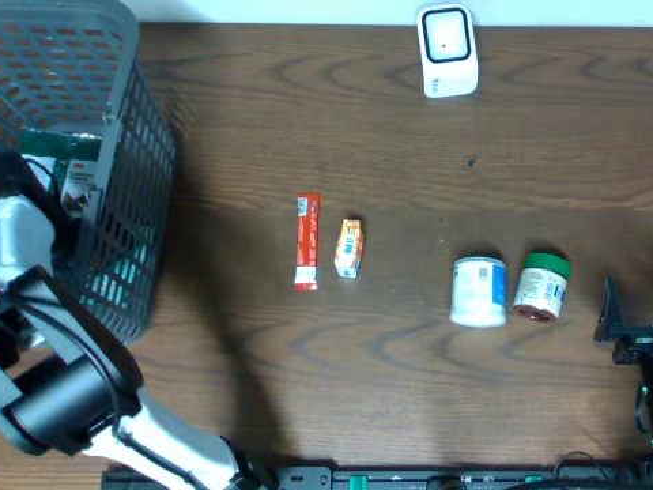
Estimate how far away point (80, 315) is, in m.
0.488
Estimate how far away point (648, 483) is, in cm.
64.7
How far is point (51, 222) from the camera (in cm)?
63.5
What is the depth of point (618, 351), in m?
0.738
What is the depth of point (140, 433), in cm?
54.1
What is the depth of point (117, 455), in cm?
54.0
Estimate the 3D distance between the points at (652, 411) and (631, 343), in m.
0.077
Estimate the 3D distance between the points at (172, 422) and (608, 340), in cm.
48.9
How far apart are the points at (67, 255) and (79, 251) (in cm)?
2.0
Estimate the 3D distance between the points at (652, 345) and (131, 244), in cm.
66.6
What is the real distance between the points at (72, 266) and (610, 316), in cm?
64.8
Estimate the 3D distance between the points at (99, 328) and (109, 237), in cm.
33.6
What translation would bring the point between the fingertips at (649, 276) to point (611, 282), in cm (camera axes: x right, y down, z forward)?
-5.1, 0.6, -1.3
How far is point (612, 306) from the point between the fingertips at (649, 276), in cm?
7.9
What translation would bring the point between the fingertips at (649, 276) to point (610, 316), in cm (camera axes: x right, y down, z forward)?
-6.5, 4.3, -5.2
